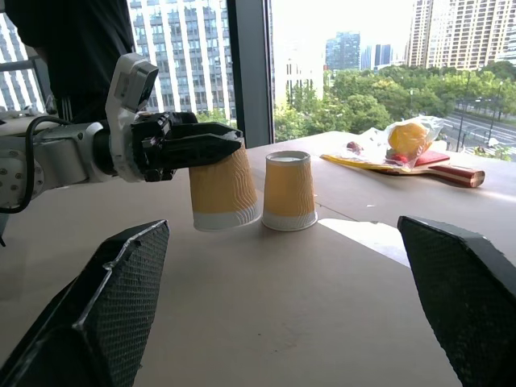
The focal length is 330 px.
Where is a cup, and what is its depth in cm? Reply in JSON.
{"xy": [289, 203], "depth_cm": 39.4}
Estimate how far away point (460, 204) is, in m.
0.444
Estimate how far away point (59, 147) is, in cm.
28.9
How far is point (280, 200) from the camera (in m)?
0.398
